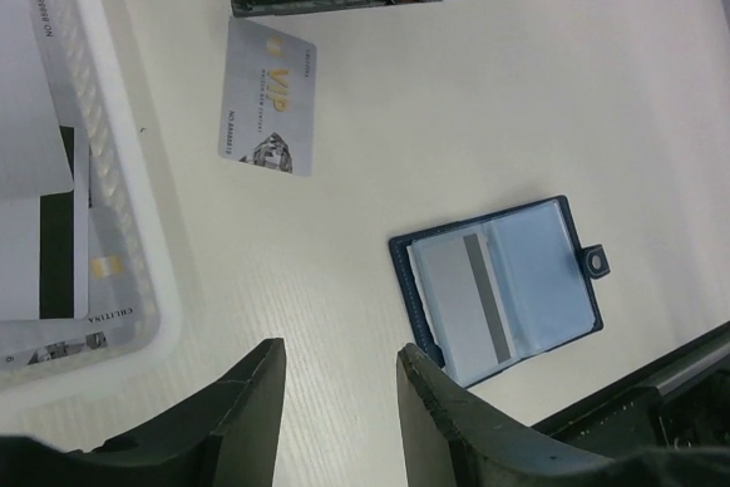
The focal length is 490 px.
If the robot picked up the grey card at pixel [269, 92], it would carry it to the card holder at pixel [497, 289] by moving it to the right in the frame.
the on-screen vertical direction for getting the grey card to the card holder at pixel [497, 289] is down
